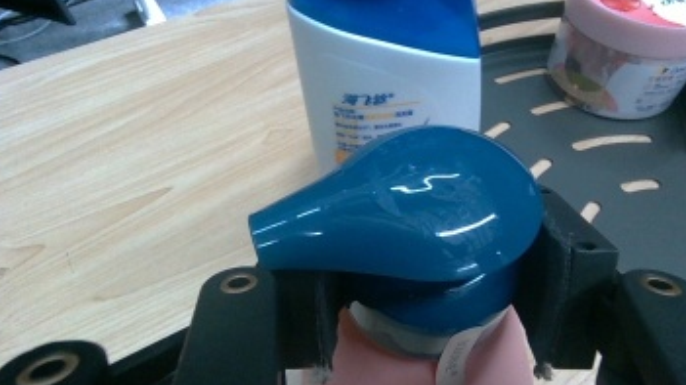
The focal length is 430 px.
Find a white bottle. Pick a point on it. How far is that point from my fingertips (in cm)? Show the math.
Where the fingertips would meet: at (421, 227), depth ~ 11.4 cm
White bottle: at (391, 73), depth ~ 11.5 cm
Ahead = object depth - fingertip depth = 11.5 - 11.4 = 0.1 cm
Right of the fingertips ~ -0.8 cm
Down from the fingertips ~ -4.2 cm
Total distance = sqrt(ahead**2 + right**2 + down**2) = sqrt(0.1**2 + (-0.8)**2 + (-4.2)**2) = 4.3 cm
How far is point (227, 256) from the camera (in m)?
0.230
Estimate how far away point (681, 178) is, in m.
0.263
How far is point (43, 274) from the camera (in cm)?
22.4
